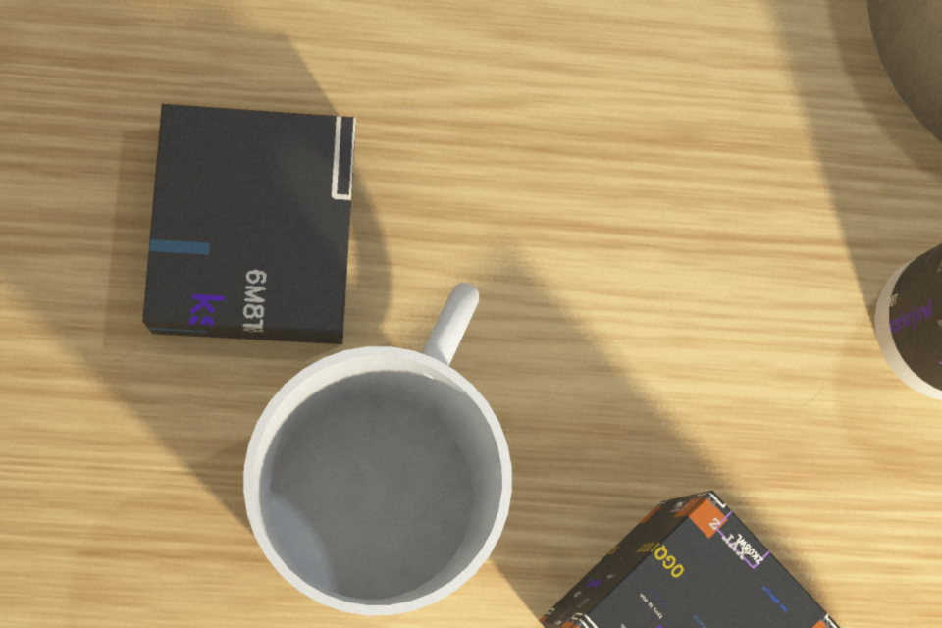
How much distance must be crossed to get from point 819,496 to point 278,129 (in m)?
0.255

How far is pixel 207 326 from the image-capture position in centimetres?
51.1

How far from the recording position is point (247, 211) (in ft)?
1.697

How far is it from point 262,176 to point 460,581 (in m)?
0.181

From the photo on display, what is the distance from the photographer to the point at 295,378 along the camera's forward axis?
43.1cm

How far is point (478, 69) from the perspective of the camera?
56.6 cm

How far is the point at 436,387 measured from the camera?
46.7cm

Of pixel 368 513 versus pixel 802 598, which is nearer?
pixel 802 598

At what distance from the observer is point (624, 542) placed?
0.524m

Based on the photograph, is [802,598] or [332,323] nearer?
[802,598]

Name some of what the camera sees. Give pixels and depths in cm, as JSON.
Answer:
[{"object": "mug", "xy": [381, 474], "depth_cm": 52.9}]

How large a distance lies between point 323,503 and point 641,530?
0.120m

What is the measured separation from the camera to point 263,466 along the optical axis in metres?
0.465

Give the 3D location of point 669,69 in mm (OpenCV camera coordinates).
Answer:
(83, -102, 574)

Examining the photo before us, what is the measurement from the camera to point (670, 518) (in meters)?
0.484

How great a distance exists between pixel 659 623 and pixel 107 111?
0.291 meters

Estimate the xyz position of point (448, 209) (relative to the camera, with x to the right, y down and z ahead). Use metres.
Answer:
(-0.009, -0.042, 0.554)

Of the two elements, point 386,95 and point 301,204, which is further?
point 386,95
